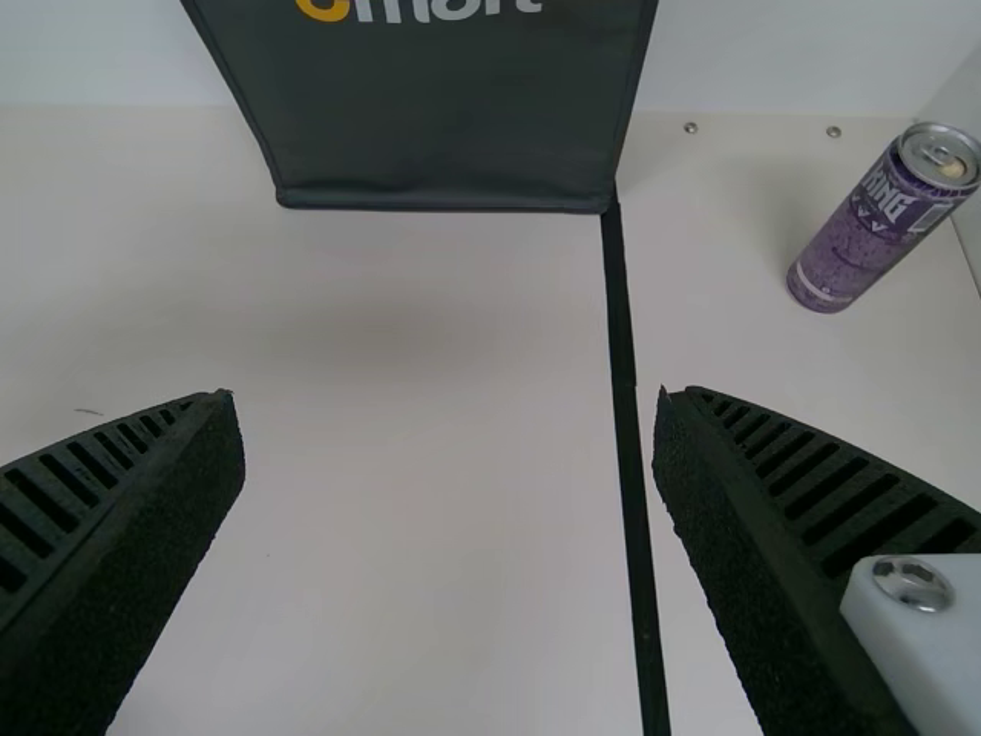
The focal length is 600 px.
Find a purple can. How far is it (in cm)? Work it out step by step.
Pixel: (877, 232)
Opposite edges: (854, 187), (914, 248)
Size in pixels = sqrt((914 - 854)^2 + (248 - 187)^2) = 86 px
True size ≈ 5.9 cm
Depth = focal length * true size / size in pixels = 600 * 5.9 / 86 = 41.2 cm
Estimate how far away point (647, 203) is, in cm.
54.7
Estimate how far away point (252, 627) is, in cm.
39.5
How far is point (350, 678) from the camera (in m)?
0.384
